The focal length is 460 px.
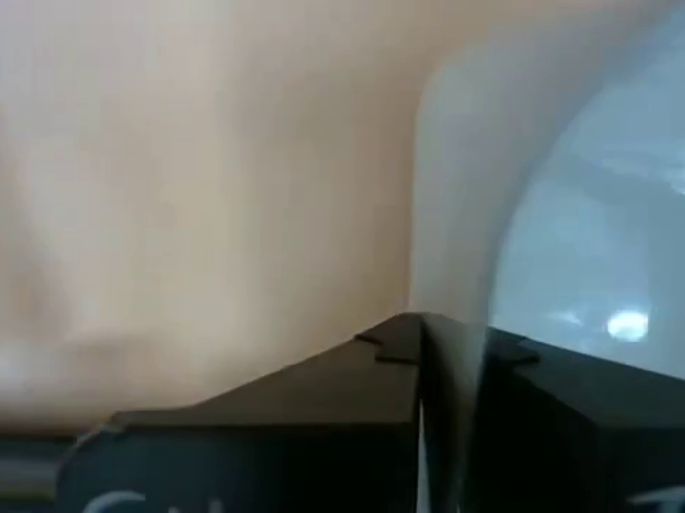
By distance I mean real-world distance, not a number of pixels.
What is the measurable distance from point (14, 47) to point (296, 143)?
0.303 feet

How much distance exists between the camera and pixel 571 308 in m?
0.160

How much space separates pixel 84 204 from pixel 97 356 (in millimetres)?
65

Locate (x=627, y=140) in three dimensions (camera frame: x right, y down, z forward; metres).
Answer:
(0.092, -0.038, 0.142)

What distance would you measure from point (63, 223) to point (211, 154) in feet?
0.204

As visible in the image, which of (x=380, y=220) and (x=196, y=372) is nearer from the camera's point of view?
(x=380, y=220)

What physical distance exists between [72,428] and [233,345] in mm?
85

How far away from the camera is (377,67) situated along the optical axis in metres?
0.143

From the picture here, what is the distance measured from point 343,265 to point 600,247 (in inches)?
3.56

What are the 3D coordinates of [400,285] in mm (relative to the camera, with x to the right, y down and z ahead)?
(21, 11, 167)

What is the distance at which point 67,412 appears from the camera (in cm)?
20.7

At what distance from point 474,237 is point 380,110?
5.4cm

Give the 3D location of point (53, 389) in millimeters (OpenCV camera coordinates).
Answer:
(-122, 57, 203)

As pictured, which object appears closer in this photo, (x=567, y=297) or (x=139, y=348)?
(x=567, y=297)

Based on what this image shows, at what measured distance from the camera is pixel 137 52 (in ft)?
0.487

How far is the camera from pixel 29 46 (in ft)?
0.499

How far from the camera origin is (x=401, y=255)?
163 mm

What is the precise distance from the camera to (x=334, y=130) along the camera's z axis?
0.151 metres

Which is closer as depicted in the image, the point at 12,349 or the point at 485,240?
the point at 485,240

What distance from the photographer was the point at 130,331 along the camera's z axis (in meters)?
0.189

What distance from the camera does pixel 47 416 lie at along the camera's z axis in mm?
208
